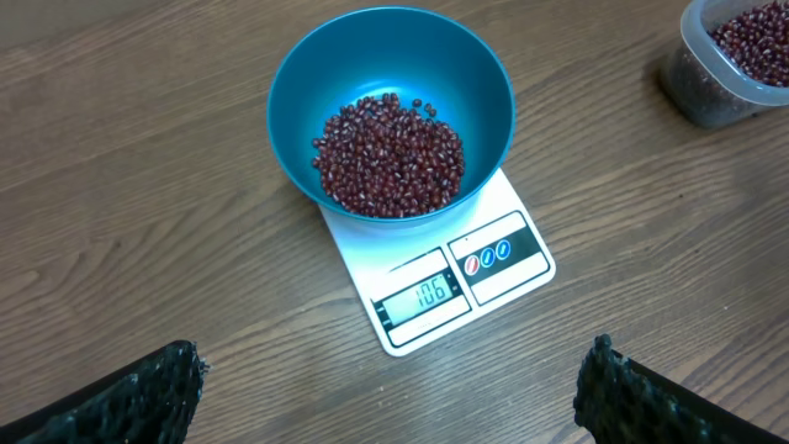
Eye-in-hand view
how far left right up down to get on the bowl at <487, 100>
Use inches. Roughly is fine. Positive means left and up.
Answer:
(-3, +1)
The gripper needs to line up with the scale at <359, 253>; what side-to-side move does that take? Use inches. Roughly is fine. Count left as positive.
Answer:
+1
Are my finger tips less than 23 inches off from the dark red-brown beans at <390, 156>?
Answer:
Yes
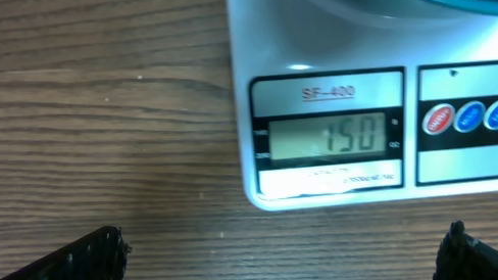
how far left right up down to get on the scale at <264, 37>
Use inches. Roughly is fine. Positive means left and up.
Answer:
(+0, +2)
